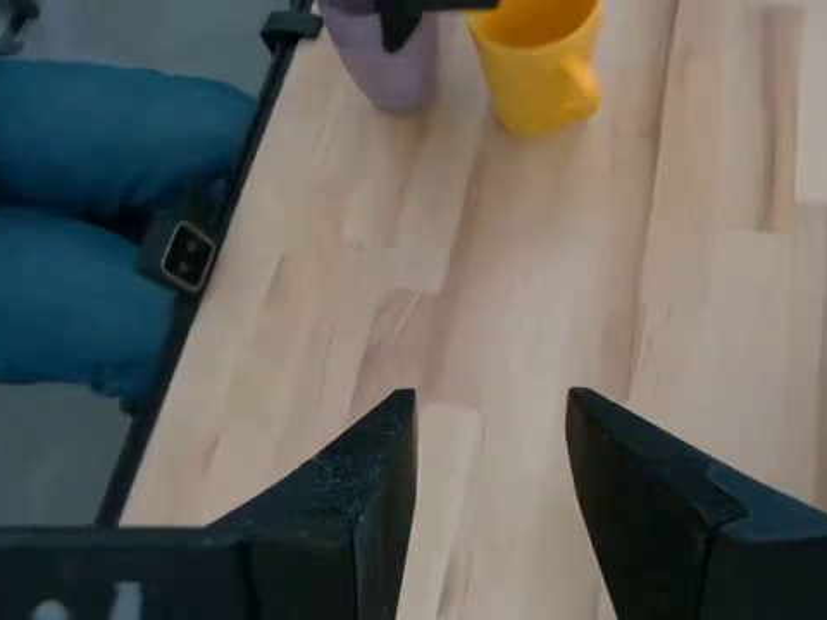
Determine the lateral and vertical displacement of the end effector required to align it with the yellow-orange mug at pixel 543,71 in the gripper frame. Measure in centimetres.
5.6 right, then 7.6 up
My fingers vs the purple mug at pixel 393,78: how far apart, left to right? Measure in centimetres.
5.0 left
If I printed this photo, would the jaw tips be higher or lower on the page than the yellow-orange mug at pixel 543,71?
lower
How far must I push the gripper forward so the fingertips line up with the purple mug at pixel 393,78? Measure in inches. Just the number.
14.9
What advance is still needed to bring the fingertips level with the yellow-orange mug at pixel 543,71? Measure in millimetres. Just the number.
305
